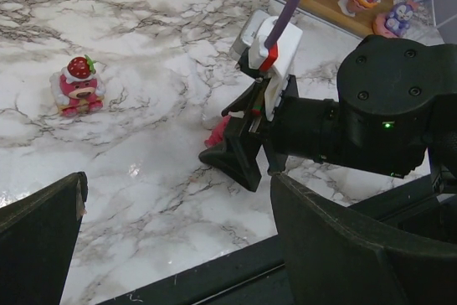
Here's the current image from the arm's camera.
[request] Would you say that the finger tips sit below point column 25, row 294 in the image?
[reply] No.
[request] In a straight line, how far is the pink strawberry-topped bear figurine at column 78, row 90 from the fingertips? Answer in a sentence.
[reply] I estimate 21.5 centimeters.
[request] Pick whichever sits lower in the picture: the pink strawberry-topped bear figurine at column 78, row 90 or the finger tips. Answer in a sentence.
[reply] The finger tips are lower in the picture.
